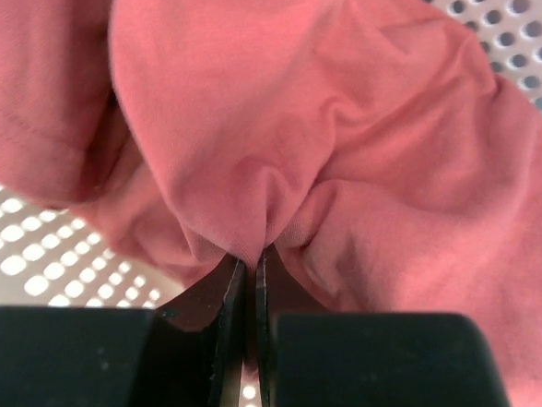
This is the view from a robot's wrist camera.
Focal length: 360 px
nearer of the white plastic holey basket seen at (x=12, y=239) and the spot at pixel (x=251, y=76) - The spot at pixel (x=251, y=76).
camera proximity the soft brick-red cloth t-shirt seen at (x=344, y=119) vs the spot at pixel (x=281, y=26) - The spot at pixel (x=281, y=26).
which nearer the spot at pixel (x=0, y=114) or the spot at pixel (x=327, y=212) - The spot at pixel (x=0, y=114).
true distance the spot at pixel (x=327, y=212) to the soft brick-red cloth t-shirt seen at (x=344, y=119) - 4.0 cm.
